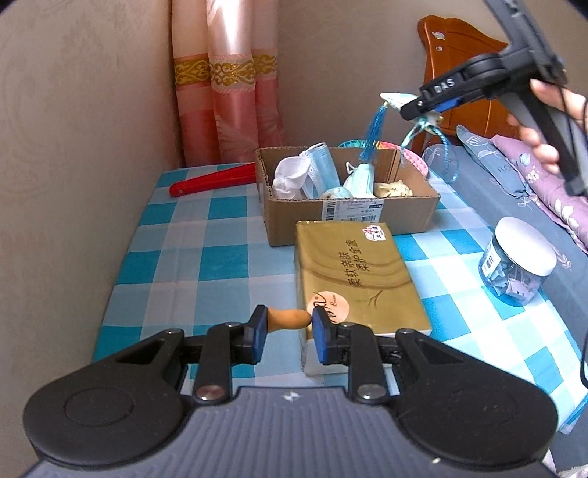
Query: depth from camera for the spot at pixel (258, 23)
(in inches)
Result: Approximately 17.5 inches.
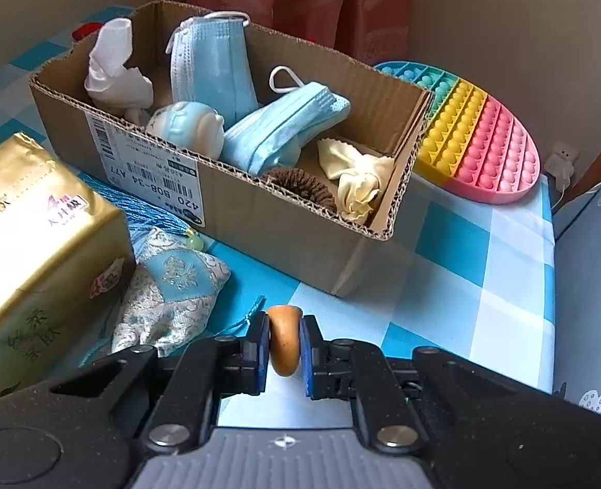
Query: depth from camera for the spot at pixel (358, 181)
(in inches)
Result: Approximately 8.6 inches.
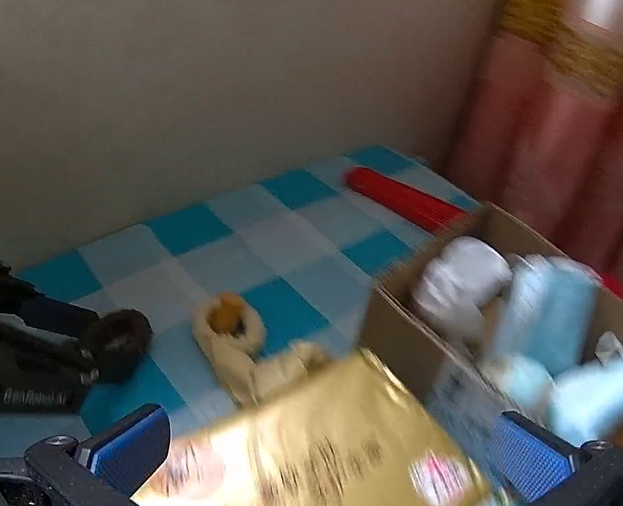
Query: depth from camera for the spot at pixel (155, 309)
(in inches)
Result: Approximately 12.6 inches.
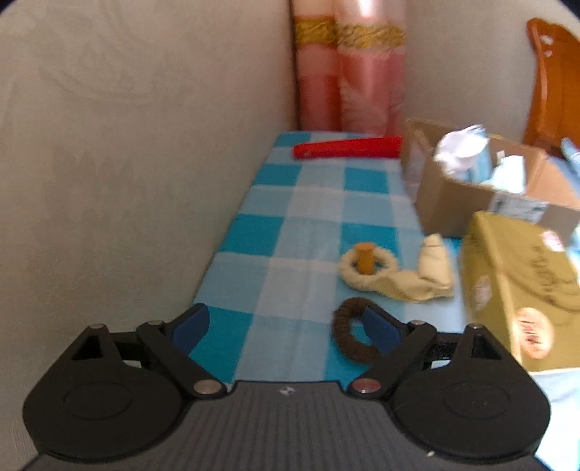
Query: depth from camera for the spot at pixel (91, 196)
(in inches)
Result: Approximately 4.0 inches.
